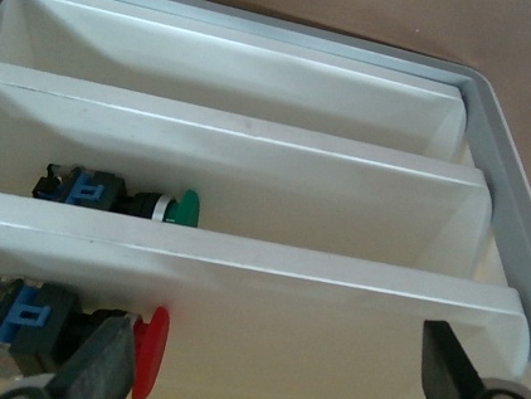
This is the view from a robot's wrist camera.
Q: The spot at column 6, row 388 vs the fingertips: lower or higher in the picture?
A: lower
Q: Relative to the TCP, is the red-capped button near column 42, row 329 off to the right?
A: no
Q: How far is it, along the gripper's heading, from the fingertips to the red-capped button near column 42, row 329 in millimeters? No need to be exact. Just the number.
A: 27
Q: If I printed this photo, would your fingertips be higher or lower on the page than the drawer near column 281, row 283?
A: lower
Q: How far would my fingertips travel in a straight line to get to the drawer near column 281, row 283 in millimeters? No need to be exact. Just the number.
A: 26
